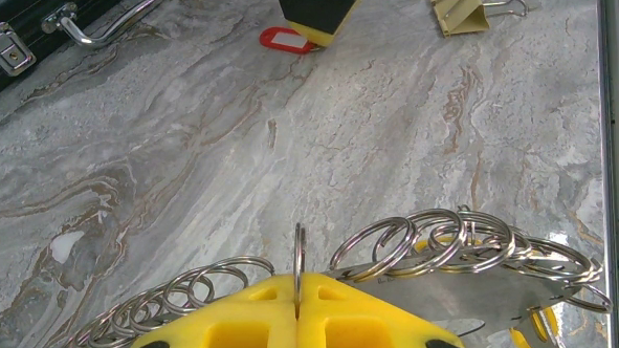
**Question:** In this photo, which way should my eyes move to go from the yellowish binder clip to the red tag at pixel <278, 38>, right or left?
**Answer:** left

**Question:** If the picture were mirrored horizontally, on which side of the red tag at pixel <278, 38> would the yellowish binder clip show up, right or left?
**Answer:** left

